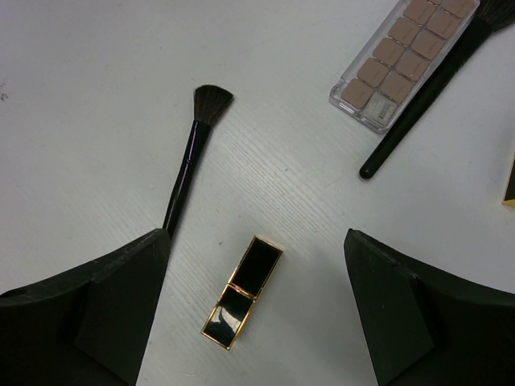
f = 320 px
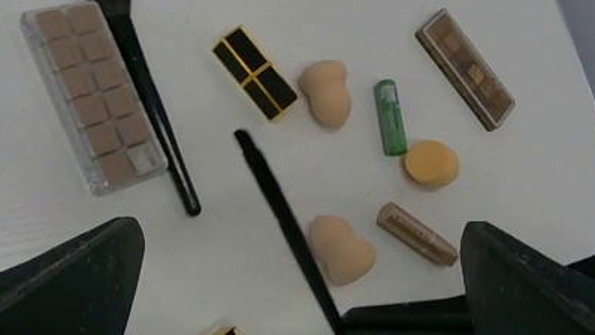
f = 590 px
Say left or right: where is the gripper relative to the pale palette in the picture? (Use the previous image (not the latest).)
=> left
